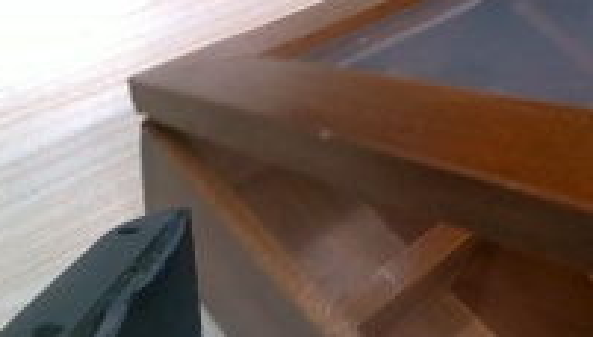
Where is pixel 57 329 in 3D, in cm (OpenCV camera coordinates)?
(-2.5, 1.7, 7.0)

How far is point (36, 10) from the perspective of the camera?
245mm

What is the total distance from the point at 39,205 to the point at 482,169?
154mm

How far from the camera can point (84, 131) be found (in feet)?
0.710

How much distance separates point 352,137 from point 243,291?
6.9 cm

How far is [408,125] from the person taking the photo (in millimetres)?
98

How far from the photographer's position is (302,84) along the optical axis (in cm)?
13.4

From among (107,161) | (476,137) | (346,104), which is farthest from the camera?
(107,161)

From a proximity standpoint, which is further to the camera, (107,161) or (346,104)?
(107,161)

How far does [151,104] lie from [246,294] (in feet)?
0.174

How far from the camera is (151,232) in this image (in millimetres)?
88

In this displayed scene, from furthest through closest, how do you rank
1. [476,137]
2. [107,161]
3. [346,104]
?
[107,161] > [346,104] > [476,137]

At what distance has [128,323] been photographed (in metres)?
0.076

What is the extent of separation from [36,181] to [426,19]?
12.8 cm

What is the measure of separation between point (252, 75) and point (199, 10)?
0.121m

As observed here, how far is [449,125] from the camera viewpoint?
0.095 metres

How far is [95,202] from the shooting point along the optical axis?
201 millimetres

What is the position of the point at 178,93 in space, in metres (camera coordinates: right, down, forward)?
(-0.026, -0.017, 0.150)

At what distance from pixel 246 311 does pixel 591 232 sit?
0.351 ft

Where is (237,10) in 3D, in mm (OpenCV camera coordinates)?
(-23, -63, 264)

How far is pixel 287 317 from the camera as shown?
0.135 meters

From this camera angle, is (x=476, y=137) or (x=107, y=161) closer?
(x=476, y=137)
